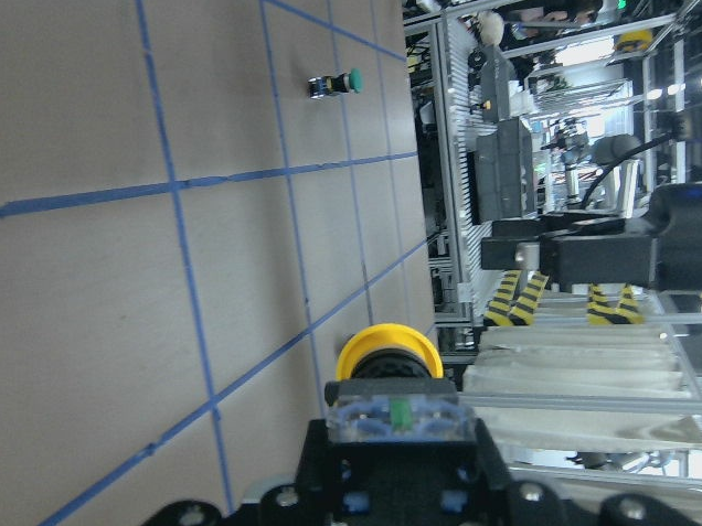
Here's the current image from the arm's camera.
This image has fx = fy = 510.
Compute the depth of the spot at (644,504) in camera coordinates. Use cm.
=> In this image, the depth of the spot at (644,504) is roughly 10.2 centimeters.
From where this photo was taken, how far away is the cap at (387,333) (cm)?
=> The cap at (387,333) is at a depth of 18.1 centimeters.
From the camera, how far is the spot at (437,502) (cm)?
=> From the lens, the spot at (437,502) is about 10.9 centimeters away.
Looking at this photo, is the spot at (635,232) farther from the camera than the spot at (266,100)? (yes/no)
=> No.
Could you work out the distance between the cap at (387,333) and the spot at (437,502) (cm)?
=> The 3D distance between the cap at (387,333) and the spot at (437,502) comes to 7.7 centimeters.
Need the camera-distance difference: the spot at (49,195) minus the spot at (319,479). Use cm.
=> The extra depth of the spot at (49,195) over the spot at (319,479) is 28.8 centimeters.
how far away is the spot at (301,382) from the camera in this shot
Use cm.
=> The camera sees the spot at (301,382) at a depth of 75.8 centimeters.
